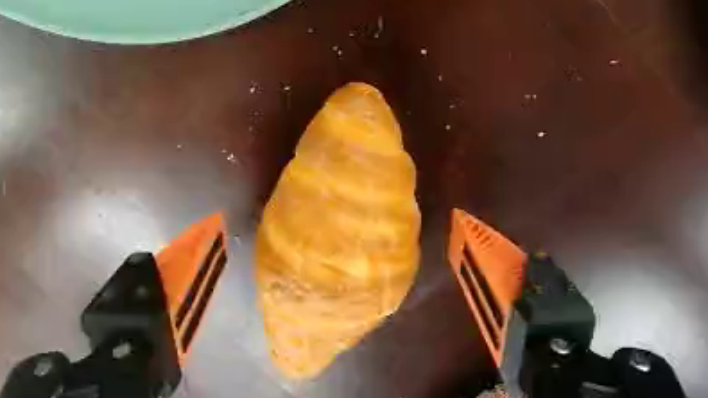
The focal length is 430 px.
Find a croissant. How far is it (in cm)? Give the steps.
Position in the image: (339, 253)
Endpoints: (259, 230), (418, 230)
Apparent size = 418 - 259 = 159 px
Actual size: about 6.4 cm
Depth = focal length * actual size / apparent size = 430 * 6.4 / 159 = 17.3 cm
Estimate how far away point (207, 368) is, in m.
0.248
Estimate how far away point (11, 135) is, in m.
0.203
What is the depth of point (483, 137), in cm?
18.2
